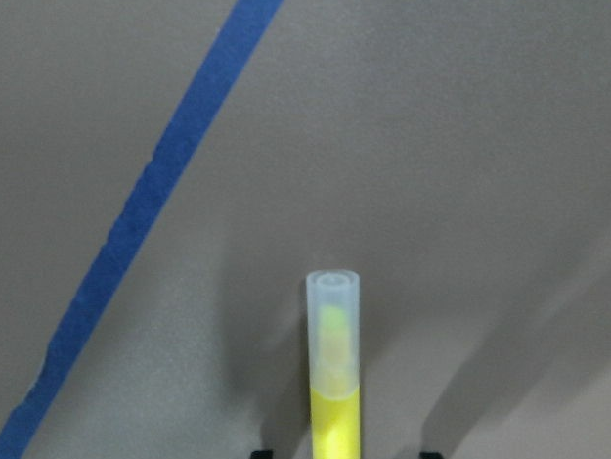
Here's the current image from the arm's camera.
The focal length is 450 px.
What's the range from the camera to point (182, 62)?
Around 12 cm.
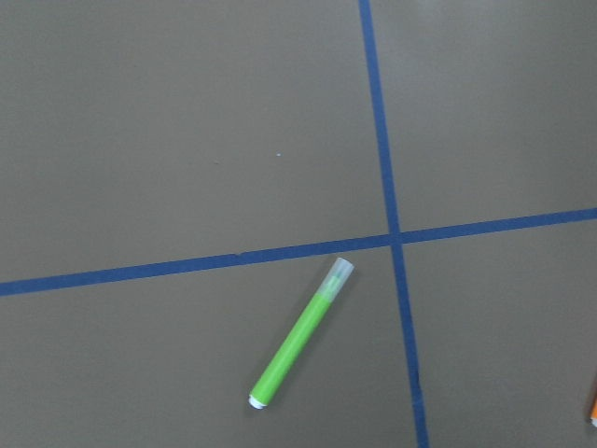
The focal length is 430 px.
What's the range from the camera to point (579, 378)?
Around 39 cm.
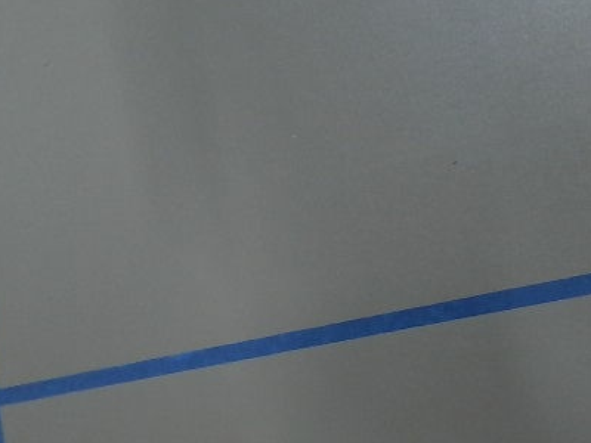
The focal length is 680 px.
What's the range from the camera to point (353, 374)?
Around 35 cm.
